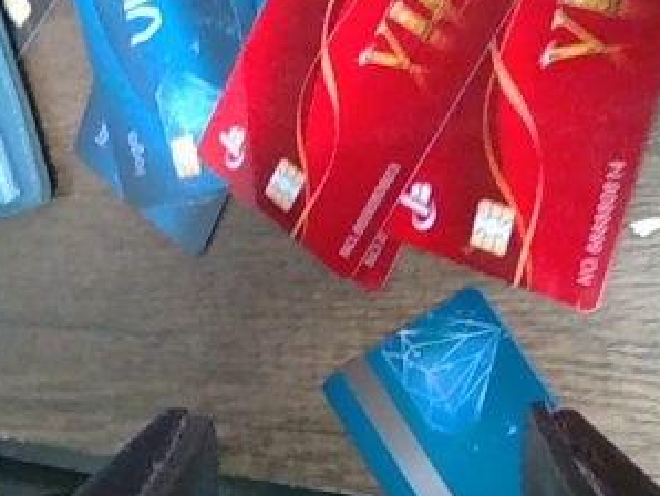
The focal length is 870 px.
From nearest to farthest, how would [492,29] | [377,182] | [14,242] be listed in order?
[492,29]
[377,182]
[14,242]

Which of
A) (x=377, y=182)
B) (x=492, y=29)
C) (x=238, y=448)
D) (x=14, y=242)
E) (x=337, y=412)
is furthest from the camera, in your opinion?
(x=14, y=242)

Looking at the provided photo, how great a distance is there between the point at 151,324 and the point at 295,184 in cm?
7.0

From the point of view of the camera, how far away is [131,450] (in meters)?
0.084

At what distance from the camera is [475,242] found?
0.192 meters

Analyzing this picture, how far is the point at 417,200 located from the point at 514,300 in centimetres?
3.1

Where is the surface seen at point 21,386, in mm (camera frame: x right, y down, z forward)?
(-102, 45, 294)

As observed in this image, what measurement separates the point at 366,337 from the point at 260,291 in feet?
0.107

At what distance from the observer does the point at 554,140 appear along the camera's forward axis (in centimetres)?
17.7

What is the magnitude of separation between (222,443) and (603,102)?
0.143m

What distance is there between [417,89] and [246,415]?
0.104m

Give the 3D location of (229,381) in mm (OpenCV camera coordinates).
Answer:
(-27, 36, 243)

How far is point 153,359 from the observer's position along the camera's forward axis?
257mm

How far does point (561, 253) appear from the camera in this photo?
0.597ft

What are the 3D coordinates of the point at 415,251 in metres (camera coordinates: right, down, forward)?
(0.020, 0.000, 0.203)

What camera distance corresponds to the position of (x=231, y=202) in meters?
0.229

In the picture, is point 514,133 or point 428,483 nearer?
point 514,133

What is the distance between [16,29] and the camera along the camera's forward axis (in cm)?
25.6

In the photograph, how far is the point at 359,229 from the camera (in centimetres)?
20.6

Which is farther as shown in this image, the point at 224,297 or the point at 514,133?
the point at 224,297

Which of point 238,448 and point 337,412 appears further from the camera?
point 238,448

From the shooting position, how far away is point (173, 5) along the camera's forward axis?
8.68 inches

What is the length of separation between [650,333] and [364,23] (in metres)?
0.091
